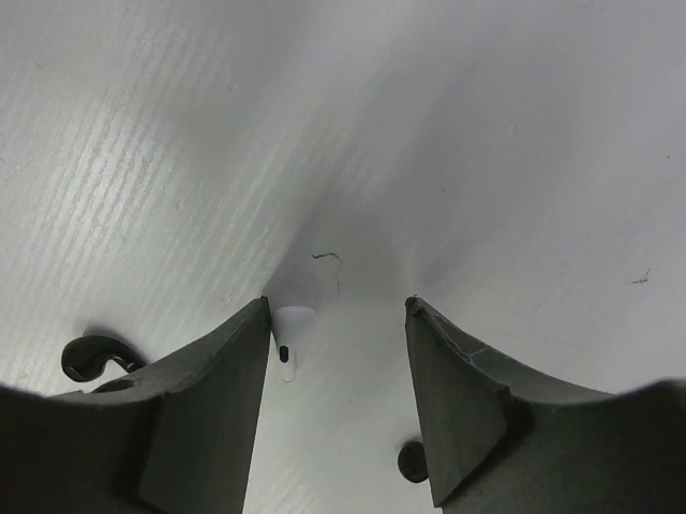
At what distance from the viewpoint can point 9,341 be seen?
14.7 cm

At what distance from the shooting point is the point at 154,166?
0.431ft

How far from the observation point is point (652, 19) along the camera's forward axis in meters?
0.13

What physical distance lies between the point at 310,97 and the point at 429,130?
0.04 m

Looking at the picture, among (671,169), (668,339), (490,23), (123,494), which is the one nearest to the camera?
(123,494)

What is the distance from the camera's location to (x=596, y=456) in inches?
1.81

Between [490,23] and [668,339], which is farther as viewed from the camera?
[668,339]

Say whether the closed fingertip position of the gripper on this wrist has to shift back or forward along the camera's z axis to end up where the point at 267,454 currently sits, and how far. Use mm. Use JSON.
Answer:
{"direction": "forward", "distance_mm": 26}

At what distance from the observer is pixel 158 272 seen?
0.471 ft

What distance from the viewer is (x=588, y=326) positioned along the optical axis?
16.9cm

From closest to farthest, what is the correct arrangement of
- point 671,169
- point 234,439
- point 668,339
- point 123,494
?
1. point 123,494
2. point 234,439
3. point 671,169
4. point 668,339

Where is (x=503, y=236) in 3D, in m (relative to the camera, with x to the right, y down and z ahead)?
(0.058, -0.008, 0.151)

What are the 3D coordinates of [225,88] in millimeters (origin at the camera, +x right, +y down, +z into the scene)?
(-35, -51, 125)

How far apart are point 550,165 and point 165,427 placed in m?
0.14

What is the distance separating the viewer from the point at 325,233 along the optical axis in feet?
0.47

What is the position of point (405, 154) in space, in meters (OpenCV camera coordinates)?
(0.021, -0.034, 0.138)

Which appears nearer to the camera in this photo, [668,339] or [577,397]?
[577,397]

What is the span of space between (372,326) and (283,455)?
0.07 meters

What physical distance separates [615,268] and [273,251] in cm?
13.1

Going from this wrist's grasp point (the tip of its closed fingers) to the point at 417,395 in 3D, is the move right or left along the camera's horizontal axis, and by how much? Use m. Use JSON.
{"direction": "right", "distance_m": 0.025}

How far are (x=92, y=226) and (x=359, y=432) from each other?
129 millimetres

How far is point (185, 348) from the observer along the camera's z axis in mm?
97

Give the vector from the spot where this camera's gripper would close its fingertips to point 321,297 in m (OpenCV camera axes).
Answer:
(-0.006, -0.003, 0.003)

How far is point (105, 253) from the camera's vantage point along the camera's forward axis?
0.14 meters

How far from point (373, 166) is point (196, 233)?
0.06 meters

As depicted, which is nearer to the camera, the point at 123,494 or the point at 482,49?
the point at 123,494

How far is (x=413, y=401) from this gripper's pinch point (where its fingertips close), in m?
0.06
